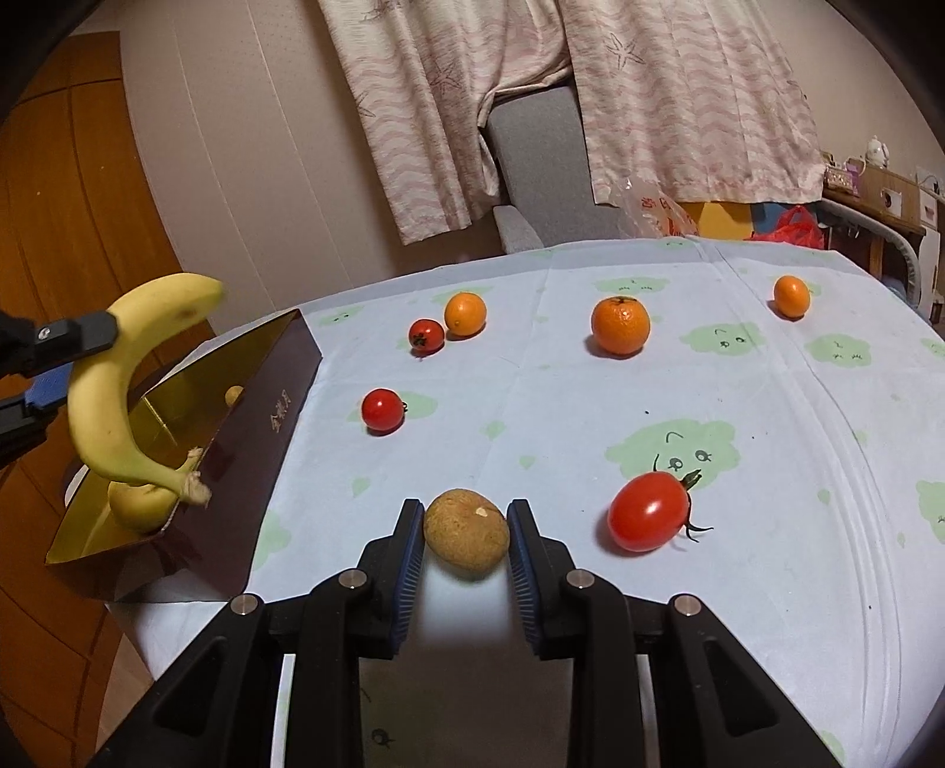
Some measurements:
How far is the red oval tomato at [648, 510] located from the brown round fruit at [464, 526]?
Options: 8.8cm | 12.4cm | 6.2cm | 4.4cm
6.2cm
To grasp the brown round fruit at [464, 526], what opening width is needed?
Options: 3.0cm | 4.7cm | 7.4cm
3.0cm
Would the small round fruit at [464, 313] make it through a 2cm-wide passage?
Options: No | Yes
No
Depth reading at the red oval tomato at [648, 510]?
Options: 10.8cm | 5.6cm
10.8cm
